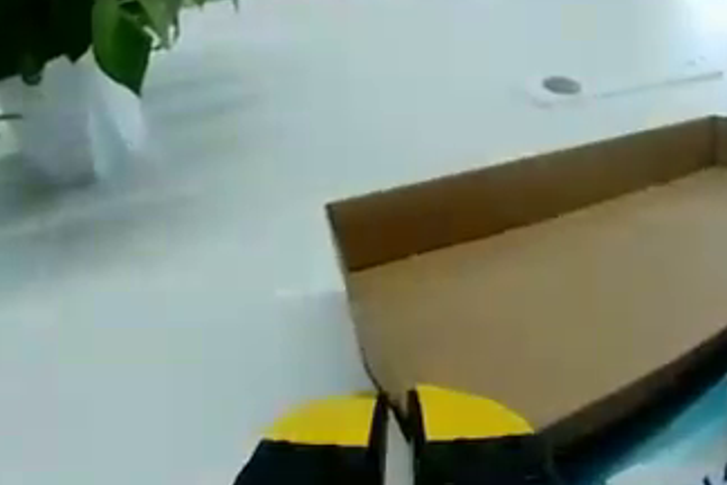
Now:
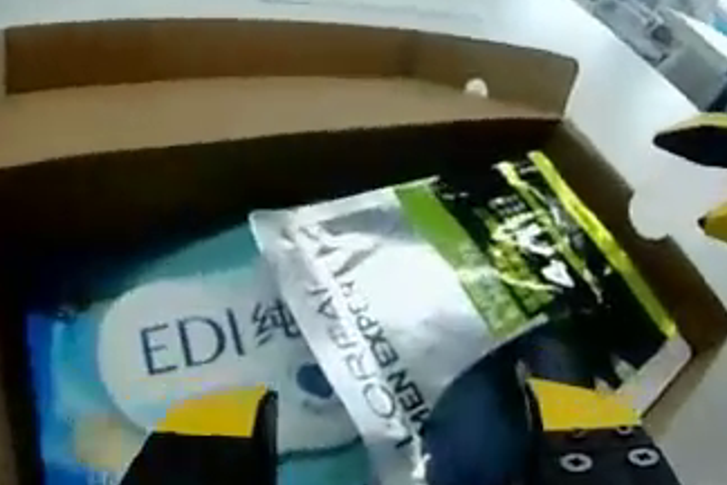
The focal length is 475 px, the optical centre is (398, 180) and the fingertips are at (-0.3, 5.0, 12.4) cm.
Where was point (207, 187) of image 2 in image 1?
[681, 375]
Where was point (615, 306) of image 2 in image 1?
out of view
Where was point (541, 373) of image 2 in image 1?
out of view
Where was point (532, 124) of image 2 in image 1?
out of view
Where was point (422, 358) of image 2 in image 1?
out of view
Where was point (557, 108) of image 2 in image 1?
out of view
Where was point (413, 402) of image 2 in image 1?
out of view
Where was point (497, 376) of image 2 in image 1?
out of view
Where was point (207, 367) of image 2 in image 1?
out of view
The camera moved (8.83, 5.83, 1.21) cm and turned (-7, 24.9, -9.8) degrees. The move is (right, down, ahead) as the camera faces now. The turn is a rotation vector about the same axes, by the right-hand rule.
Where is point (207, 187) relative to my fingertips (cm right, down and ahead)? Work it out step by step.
Match in image 1: (681, 375)
Lens distortion: too large to triangulate
Depth ≈ 15.9 cm
Right of the camera ≈ -6.8 cm
Down from the camera ≈ 0.2 cm
From the fingertips = (right, down, depth) − fingertips = (-6.8, 0.2, 15.9) − (-0.3, 5.0, 12.4) = (-6.5, -4.8, 3.5) cm
If I closed now, would that point be between the fingertips? no
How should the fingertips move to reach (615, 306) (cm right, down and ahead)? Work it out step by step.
Match in image 1: out of view, so can't triangulate
Depth ≈ 18.9 cm
Right of the camera ≈ 9.6 cm
Down from the camera ≈ 5.6 cm
From the fingertips = (right, down, depth) − fingertips = (9.6, 5.6, 18.9) − (-0.3, 5.0, 12.4) = (9.9, 0.6, 6.5) cm
If I closed now, would that point be between the fingertips? no
